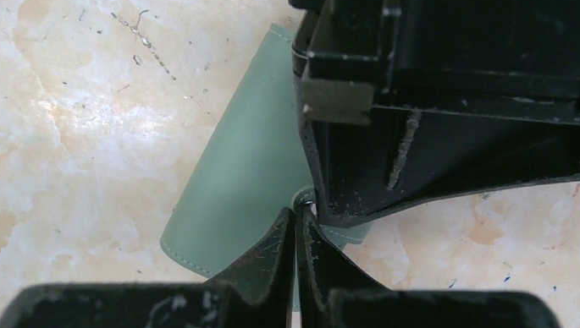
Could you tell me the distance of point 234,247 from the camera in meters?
0.160

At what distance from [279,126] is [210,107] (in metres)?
0.032

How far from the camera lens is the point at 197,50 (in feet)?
0.486

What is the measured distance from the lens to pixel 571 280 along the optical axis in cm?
21.0

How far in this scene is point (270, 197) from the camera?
0.153 m

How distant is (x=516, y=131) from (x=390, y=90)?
0.038 meters

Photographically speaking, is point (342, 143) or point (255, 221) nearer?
point (342, 143)

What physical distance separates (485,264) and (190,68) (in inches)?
7.24

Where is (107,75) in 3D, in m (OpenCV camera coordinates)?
(-0.072, -0.035, 0.148)

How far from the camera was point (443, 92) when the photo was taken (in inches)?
2.45

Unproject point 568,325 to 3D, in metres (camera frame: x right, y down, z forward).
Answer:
(0.178, 0.104, 0.223)

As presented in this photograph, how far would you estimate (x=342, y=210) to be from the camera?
0.125 m

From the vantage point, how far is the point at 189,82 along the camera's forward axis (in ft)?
0.498

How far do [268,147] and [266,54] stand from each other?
0.037 m

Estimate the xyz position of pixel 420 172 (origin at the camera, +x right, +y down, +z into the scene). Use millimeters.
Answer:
(36, 2, 100)

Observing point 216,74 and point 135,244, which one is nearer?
point 216,74

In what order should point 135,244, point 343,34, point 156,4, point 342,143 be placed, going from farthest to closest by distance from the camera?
point 135,244
point 156,4
point 342,143
point 343,34

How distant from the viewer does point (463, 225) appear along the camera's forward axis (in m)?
0.189

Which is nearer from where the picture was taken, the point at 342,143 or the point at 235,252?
the point at 342,143

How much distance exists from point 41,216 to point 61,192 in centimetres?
1.5

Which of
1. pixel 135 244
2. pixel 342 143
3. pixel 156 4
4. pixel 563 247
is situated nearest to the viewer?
pixel 342 143

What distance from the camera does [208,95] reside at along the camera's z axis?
0.154m

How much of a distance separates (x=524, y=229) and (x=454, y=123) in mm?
151
